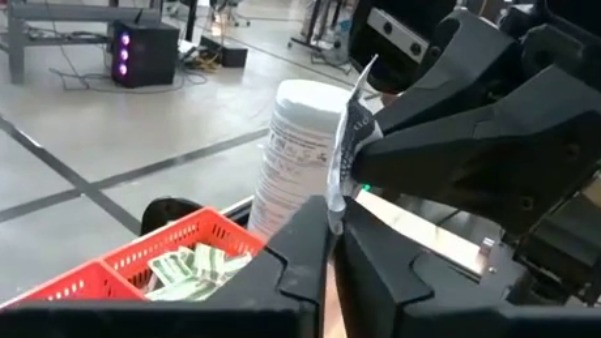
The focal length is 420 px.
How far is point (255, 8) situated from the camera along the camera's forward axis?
5.09 meters

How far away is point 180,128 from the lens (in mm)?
2879

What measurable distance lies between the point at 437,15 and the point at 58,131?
2.70 m

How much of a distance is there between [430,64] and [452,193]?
0.06 metres

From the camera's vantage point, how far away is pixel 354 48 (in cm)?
22.0

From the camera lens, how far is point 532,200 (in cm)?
14.8

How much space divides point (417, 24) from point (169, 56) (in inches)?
138.20

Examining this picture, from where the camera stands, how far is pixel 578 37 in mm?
153

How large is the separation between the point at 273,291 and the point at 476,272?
2.015ft

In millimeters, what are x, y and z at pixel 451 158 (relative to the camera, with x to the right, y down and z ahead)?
(46, -3, 130)

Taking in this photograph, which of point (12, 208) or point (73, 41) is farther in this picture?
point (73, 41)

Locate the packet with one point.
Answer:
(345, 146)

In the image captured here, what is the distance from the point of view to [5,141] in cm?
220.2

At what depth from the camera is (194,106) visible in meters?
3.28

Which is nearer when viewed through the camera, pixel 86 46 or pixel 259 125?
pixel 259 125

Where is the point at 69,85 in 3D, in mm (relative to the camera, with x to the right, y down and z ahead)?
(-1710, -620, 3060)

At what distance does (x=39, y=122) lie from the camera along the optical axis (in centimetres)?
247.7

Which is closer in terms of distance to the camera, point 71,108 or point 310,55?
point 71,108
